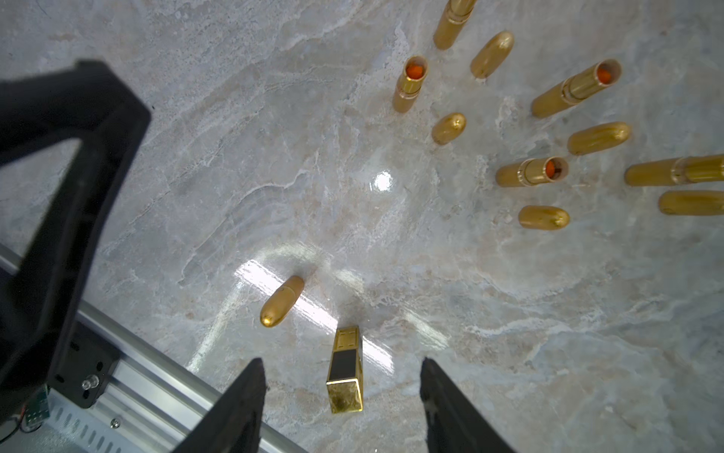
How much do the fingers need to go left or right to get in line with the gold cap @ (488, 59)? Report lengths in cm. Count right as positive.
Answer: 11.1
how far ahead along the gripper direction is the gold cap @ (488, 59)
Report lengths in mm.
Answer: 172
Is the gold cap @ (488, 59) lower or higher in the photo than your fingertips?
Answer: higher
